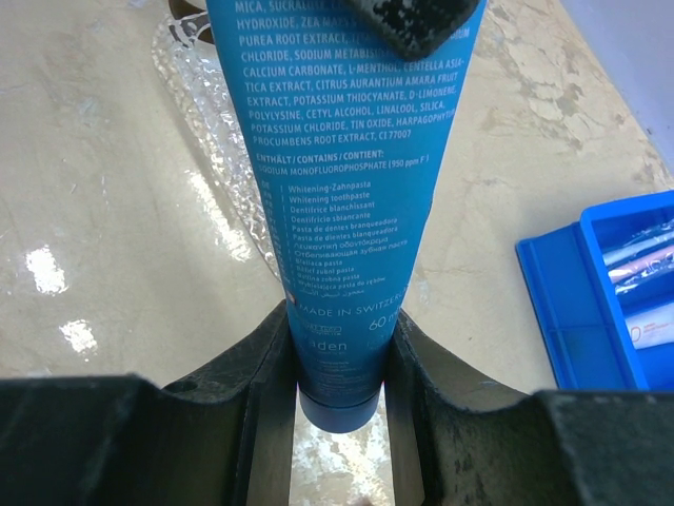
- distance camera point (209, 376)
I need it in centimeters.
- Its depth is about 7.9 cm.
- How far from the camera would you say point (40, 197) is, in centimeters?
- Its depth is about 29.4 cm.
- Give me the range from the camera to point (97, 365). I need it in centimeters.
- Estimated at 28.0 cm.
